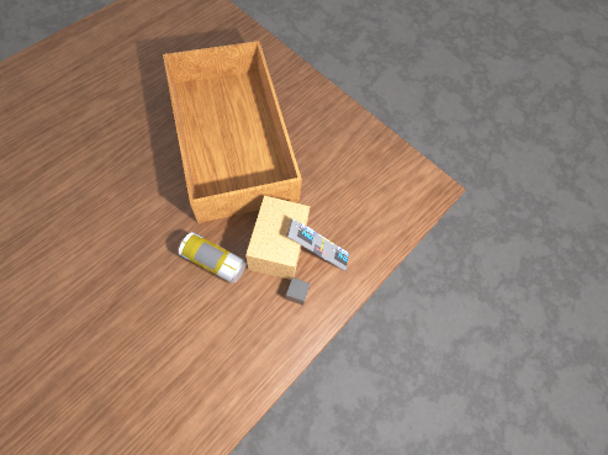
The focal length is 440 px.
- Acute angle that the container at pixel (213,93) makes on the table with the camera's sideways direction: 75°
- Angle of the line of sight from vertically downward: 22°
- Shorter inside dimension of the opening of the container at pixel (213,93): 22 centimetres
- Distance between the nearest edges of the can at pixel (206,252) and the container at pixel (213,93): 3 centimetres
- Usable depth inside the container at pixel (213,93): 10 centimetres
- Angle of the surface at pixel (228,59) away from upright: 0°
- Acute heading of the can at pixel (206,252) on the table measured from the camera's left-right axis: 28°
